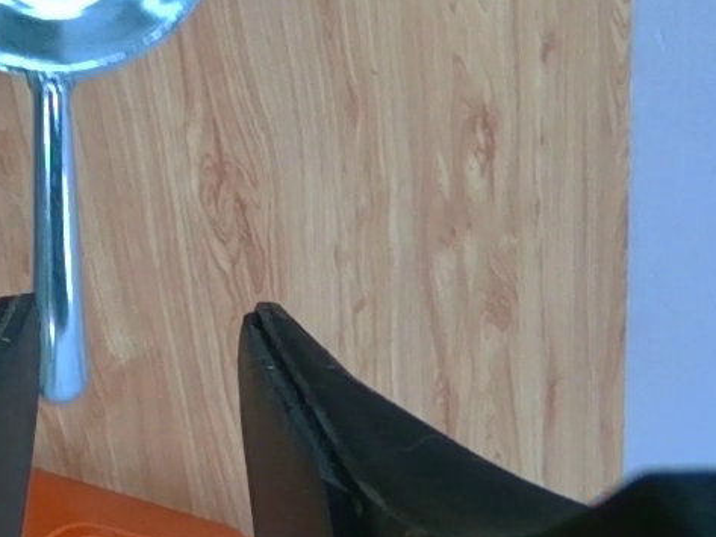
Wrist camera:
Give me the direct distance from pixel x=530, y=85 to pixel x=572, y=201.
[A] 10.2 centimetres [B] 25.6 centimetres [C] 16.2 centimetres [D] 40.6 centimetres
[A] 10.2 centimetres
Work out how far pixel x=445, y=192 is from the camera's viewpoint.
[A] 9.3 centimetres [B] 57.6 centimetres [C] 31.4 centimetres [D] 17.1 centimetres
[B] 57.6 centimetres
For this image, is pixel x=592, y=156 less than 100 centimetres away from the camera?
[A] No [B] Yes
[B] Yes
